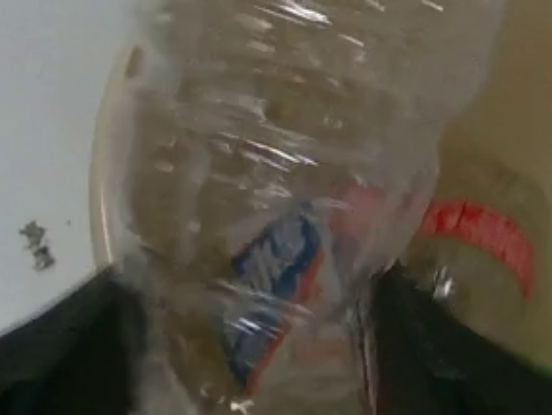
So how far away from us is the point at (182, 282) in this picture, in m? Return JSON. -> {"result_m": 0.136}
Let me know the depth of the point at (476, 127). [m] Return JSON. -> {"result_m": 0.312}
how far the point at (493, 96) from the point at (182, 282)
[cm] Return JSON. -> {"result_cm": 20.5}
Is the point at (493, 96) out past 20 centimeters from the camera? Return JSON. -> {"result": true}
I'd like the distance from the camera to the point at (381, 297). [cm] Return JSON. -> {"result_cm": 12.4}
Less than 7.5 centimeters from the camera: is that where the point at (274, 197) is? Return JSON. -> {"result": false}
